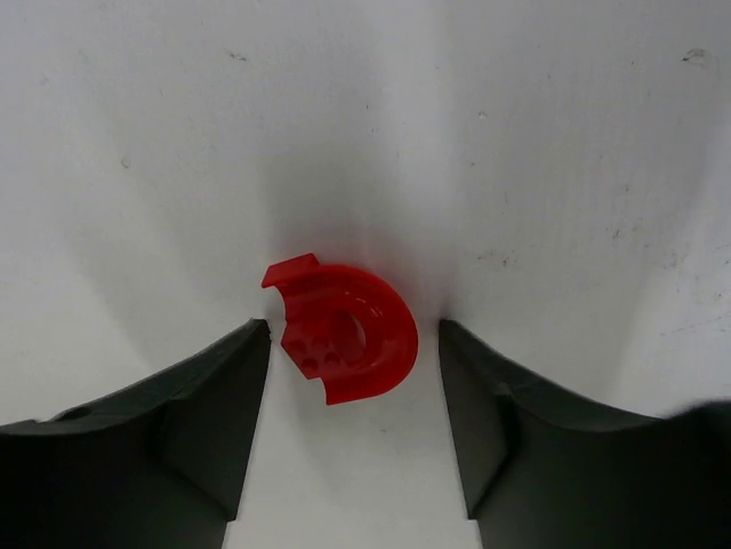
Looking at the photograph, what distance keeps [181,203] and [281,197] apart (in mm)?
30

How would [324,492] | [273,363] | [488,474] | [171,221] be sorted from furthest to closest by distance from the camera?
[324,492], [273,363], [171,221], [488,474]

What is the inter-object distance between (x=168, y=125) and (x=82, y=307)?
0.276 ft

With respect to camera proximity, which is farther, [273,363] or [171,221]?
[273,363]

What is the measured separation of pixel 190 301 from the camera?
0.153 metres

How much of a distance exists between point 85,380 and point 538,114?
0.197 metres

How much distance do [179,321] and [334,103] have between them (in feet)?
0.319

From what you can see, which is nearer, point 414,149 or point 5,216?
point 414,149

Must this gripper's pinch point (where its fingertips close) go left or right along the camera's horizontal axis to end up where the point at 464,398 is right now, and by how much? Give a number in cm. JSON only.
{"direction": "right", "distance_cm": 3.0}

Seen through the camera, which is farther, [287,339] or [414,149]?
[287,339]

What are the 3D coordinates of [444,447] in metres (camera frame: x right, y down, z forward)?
(0.033, 0.072, 0.194)

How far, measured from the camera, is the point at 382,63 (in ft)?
0.331

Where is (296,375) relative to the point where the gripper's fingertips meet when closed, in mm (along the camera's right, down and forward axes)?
(-22, 20, 23)

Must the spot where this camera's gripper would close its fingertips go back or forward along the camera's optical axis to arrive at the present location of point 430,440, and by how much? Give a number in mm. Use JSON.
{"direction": "forward", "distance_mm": 42}

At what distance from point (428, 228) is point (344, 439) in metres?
0.114

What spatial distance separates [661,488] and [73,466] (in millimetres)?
65

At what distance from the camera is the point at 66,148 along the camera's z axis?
121 millimetres

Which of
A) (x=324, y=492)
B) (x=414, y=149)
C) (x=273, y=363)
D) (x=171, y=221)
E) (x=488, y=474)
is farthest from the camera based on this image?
(x=324, y=492)

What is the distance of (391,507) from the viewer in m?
0.232

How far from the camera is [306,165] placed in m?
0.118

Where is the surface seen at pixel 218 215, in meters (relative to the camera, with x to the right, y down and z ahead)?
(-0.044, -0.019, 0.130)

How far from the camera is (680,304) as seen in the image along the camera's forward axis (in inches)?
5.32

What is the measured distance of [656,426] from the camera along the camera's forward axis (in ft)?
0.134

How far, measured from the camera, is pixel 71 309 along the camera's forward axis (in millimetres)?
160

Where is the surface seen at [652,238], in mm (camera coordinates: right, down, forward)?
(78, -12, 122)

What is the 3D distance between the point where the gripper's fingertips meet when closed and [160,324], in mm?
71

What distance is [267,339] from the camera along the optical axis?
0.154m
